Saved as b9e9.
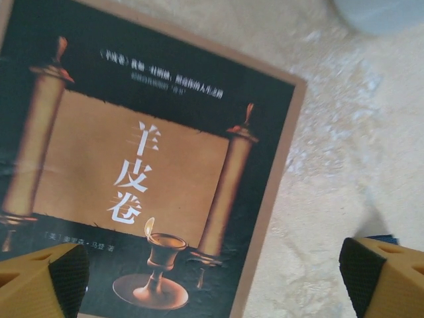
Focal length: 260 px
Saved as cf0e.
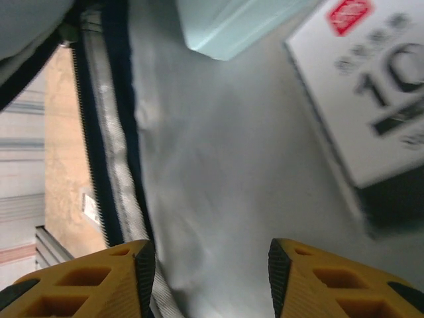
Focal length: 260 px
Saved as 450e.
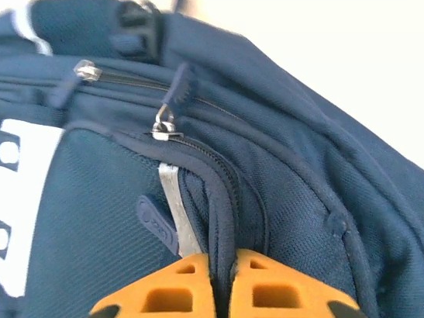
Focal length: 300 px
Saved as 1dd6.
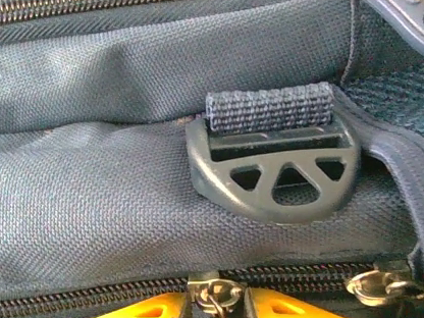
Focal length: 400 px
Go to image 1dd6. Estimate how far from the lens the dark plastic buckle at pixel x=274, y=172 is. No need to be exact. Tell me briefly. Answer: Maybe 8 centimeters.
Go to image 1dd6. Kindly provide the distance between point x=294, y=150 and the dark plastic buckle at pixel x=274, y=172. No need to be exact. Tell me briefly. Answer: Looks like 1 centimeter.
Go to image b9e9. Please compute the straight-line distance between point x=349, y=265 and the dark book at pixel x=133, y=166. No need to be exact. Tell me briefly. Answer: Straight line: 11 centimeters.
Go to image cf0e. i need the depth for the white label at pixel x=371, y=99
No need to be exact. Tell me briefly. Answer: About 8 centimeters.
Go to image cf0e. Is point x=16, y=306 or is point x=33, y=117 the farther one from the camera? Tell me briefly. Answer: point x=33, y=117
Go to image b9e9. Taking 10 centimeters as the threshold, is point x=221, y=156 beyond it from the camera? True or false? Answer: true
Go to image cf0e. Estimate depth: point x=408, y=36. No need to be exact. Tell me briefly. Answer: It's about 7 centimeters away.
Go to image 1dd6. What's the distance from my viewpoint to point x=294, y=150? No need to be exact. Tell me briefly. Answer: Its depth is about 8 centimeters.
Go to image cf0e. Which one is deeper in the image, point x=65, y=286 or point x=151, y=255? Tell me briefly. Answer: Point x=151, y=255.
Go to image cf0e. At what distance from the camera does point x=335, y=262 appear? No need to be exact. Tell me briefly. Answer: I'd estimate 7 centimeters.
